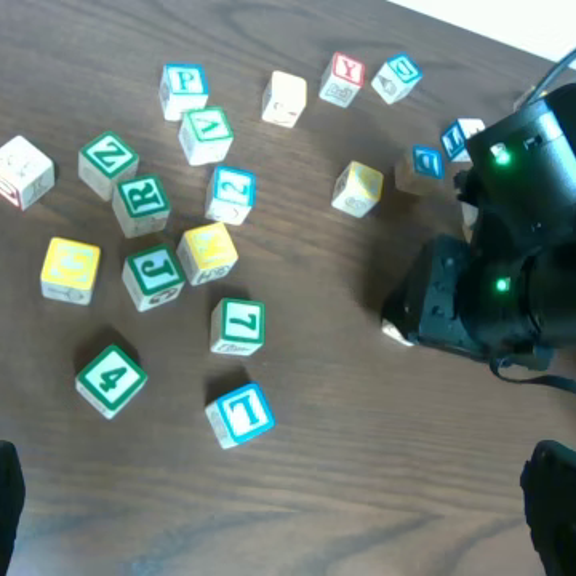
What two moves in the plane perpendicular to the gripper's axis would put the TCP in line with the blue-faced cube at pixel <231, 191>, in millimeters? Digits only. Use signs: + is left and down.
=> 28, 31
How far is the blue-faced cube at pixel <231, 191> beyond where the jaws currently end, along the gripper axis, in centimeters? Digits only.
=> 30.2
